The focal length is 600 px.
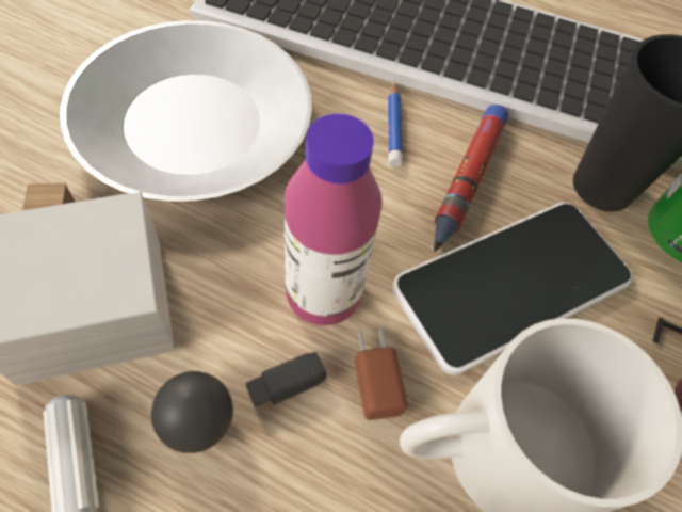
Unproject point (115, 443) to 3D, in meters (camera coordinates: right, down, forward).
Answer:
(-0.124, 0.103, 0.328)

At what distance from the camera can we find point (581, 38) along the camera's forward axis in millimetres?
509

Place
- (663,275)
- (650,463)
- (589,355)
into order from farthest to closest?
(663,275), (589,355), (650,463)

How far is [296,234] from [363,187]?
44mm

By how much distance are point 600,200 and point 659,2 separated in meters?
0.276

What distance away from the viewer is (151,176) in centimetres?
41.1

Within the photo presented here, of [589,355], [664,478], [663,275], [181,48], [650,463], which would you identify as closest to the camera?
[664,478]

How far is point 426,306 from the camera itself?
1.234 ft

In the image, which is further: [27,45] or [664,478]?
[27,45]

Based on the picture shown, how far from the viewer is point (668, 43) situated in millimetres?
372

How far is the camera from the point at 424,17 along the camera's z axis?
0.508 metres

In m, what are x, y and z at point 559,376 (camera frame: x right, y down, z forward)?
(0.125, 0.068, 0.339)

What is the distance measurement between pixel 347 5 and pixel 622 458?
1.320 feet

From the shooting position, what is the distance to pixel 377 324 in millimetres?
376

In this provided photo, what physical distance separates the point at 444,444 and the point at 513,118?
10.83 inches

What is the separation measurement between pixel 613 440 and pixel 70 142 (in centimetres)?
38.1

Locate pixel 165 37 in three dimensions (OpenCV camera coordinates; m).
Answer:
(-0.138, -0.171, 0.468)

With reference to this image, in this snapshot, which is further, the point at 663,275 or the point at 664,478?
the point at 663,275

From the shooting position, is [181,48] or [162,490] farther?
[181,48]

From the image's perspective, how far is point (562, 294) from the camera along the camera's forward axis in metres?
0.388

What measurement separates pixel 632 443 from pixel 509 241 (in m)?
0.152

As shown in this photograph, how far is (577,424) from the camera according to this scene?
0.349 meters

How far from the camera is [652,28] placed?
21.70 inches
